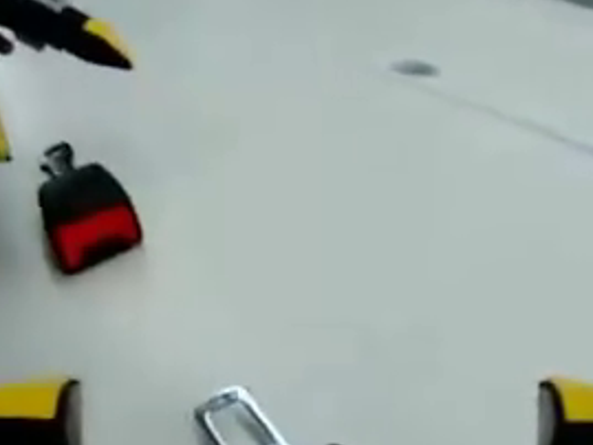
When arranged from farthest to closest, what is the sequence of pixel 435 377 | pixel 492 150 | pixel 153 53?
pixel 153 53 > pixel 492 150 > pixel 435 377

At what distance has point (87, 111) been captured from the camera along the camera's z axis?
39.1cm

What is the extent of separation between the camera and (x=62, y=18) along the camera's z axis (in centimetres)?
24.9

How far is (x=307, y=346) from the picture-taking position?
0.190 meters

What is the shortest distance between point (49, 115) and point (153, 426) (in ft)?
1.121

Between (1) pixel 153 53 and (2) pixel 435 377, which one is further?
(1) pixel 153 53

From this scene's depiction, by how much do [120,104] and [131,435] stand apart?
1.044ft

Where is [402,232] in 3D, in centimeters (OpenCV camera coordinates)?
(5.6, 0.6, 24.2)

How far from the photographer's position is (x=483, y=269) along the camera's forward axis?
216 mm

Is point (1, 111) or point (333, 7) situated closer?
point (1, 111)

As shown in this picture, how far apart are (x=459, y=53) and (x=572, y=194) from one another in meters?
0.264

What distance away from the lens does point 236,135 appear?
1.097 feet

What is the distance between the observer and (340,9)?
0.629 m

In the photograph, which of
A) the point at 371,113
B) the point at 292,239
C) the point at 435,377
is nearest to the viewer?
the point at 435,377

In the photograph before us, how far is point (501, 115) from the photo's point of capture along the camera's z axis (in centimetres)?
34.3

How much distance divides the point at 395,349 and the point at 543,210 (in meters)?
0.135

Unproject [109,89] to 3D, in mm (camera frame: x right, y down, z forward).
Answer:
(-190, -132, 428)

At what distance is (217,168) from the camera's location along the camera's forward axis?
0.984 ft

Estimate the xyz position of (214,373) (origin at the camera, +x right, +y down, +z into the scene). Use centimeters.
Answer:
(-3.3, 6.2, 18.1)

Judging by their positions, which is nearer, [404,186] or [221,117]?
[404,186]

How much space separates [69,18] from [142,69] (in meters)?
0.221

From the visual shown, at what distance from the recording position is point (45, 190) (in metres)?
0.243

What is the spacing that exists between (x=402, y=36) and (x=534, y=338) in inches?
16.96
